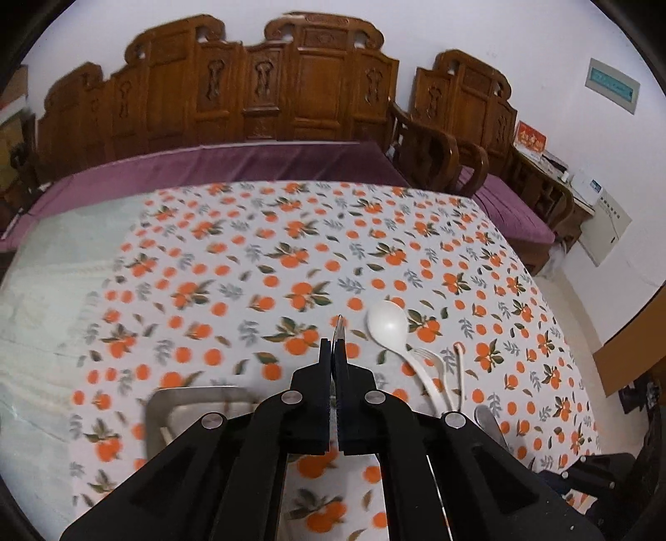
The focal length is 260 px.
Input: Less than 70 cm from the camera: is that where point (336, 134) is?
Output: no
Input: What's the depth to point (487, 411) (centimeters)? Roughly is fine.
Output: Looks like 26 cm.
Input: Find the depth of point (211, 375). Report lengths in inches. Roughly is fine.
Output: Maybe 10 in.
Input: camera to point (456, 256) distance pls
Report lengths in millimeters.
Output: Roughly 449 mm.
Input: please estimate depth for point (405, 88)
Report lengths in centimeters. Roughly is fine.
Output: 95 cm from the camera.
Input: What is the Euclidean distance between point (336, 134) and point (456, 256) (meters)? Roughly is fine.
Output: approx 0.87 m
